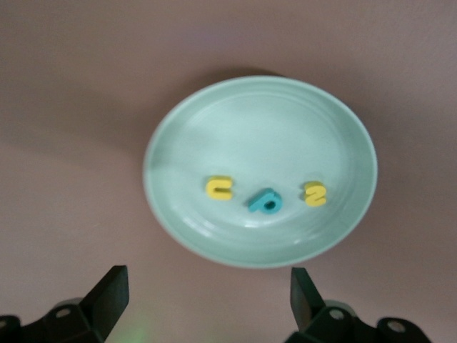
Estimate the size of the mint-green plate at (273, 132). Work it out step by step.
True size ≈ 19.5 cm
Opposite edges: (143, 172), (376, 172)
Size in the image = 376 − 143 = 233 px
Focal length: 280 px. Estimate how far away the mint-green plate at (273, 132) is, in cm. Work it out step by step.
Depth = focal length × true size / size in the image = 280 × 19.5 / 233 = 23.4 cm
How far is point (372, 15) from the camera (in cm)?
19.1
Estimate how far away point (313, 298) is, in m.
0.116
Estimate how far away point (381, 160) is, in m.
0.251
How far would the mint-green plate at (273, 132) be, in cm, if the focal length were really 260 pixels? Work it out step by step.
Depth = focal length × true size / size in the image = 260 × 19.5 / 233 = 21.8 cm
